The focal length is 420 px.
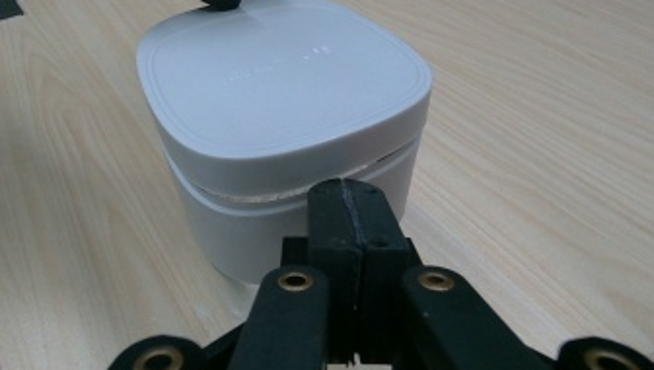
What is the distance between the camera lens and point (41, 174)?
0.245m

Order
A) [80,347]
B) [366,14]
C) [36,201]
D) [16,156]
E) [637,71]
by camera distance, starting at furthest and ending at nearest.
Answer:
[366,14] > [637,71] > [16,156] > [36,201] > [80,347]

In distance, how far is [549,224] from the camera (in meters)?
0.230

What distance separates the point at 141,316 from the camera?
188 mm

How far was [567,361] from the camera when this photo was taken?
0.058 m

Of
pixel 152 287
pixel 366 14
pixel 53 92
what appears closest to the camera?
pixel 152 287

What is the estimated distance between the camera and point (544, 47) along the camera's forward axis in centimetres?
34.8

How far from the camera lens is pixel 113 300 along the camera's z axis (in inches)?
7.60

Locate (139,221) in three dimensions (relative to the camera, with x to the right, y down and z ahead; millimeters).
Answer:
(-102, 20, 224)

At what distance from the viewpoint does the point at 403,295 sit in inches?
2.83

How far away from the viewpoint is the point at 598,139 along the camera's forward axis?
27.7 centimetres

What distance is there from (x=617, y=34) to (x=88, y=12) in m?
0.464

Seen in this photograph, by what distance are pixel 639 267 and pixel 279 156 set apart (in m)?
0.208

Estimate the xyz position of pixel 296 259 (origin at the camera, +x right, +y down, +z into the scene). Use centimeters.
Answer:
(-0.6, 1.5, 8.6)

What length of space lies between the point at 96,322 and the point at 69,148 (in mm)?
127

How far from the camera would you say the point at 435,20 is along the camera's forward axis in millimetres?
375

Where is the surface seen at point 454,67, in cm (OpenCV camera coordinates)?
(9.6, -8.9, 32.7)

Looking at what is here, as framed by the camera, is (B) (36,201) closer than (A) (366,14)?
Yes

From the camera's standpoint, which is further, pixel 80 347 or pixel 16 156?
pixel 16 156

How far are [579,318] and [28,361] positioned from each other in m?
0.243

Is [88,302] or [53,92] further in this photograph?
[53,92]

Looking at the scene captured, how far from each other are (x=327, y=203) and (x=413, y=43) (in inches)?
11.39

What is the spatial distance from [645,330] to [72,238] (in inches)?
10.93
